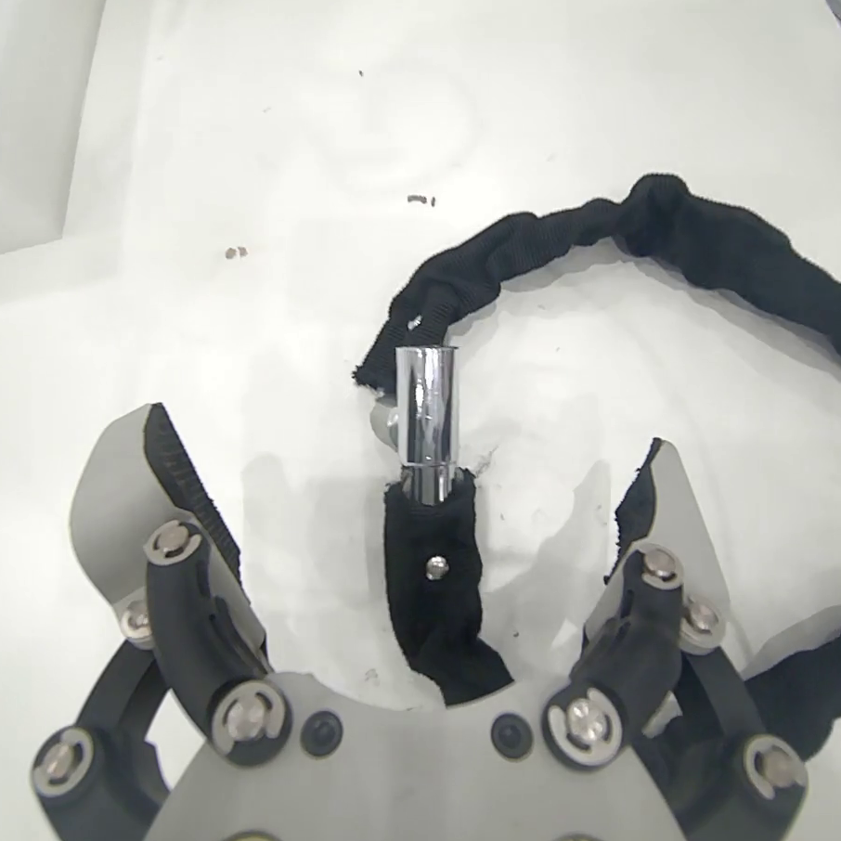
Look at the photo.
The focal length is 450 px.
Query: please estimate depth for the chrome cylinder at pixel <429, 402>
Give it in inches.
Result: about 4.5 in
Query: Looking at the chrome cylinder at pixel <429, 402>, how wide is it? Give it in inches.
Result: about 0.6 in
Query: Can u tell how long the chrome cylinder at pixel <429, 402> is
Give it in inches.
Result: about 1.7 in
